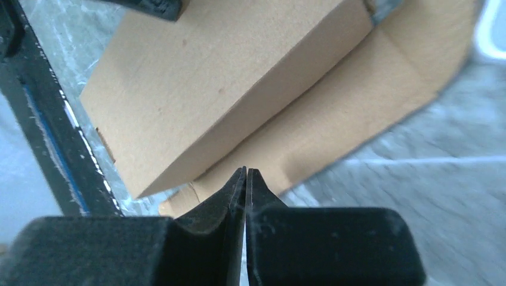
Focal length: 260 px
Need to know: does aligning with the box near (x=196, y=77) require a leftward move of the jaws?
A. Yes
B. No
A
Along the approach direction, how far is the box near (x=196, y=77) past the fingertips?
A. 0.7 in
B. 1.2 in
B
